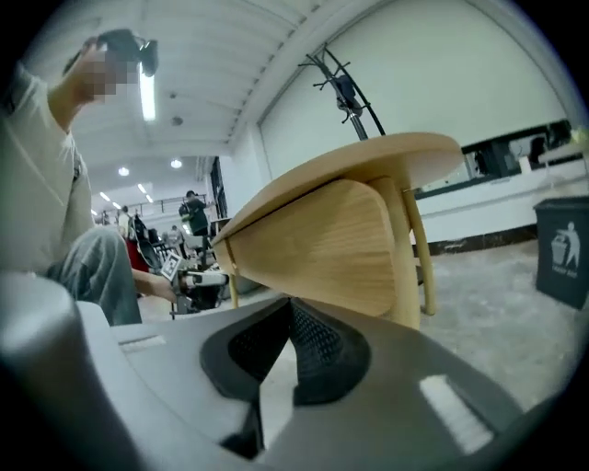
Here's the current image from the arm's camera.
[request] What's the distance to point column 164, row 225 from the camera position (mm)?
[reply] 5510
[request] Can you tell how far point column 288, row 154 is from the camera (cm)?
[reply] 180.5
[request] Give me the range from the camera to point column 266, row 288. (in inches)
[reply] 40.9
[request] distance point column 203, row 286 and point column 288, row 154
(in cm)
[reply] 193.5
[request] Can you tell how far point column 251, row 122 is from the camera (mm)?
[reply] 2166
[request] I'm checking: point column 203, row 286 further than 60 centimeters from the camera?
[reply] no
